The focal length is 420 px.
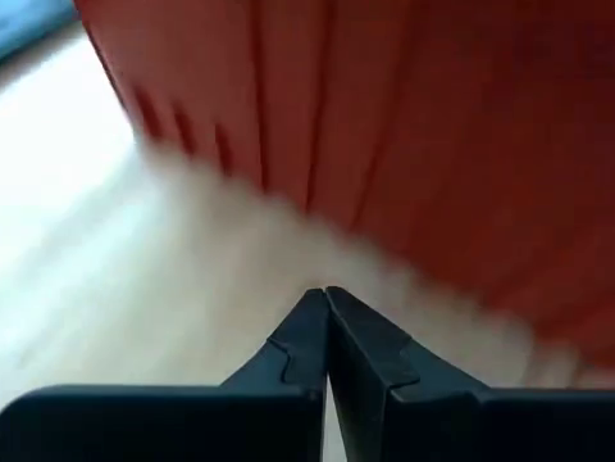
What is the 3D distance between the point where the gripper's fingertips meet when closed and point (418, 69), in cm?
7.7

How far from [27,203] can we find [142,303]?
0.11m

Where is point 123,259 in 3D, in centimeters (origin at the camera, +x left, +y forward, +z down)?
(11.5, 25.3, 1.8)

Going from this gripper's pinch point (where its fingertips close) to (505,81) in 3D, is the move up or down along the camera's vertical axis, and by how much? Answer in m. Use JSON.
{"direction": "up", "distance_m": 0.061}

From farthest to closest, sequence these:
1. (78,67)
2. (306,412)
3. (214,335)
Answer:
(78,67) → (214,335) → (306,412)

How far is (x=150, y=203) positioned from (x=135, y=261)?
0.04 metres

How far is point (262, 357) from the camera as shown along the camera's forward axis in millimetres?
67

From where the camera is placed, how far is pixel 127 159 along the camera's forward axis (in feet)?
0.96

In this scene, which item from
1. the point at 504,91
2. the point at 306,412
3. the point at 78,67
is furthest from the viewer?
the point at 78,67

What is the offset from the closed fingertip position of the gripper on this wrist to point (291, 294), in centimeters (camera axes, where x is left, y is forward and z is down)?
(1.5, 13.9, 1.8)

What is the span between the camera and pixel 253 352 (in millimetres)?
230

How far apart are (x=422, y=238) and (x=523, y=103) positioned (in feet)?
0.34

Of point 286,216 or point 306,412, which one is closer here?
point 306,412

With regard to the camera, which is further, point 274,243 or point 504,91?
point 274,243

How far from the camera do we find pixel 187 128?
0.26m

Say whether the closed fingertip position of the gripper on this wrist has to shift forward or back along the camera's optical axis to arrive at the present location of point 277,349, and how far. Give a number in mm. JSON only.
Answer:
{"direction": "back", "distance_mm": 41}

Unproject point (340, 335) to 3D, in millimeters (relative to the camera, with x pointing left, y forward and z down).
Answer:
(-6, 83, 21)

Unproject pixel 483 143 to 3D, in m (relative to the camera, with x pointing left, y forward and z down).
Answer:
(-0.058, 0.140, -0.029)

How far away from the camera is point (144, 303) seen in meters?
0.24

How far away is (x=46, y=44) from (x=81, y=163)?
5.74 inches

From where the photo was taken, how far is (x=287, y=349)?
6.9 centimetres

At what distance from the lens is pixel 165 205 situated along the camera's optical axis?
0.28 meters

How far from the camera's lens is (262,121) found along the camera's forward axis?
8.01 inches

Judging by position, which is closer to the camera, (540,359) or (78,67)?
(540,359)

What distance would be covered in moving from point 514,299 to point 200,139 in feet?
0.66

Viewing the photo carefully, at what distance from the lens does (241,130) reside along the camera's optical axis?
222mm

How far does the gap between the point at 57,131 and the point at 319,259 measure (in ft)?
0.72
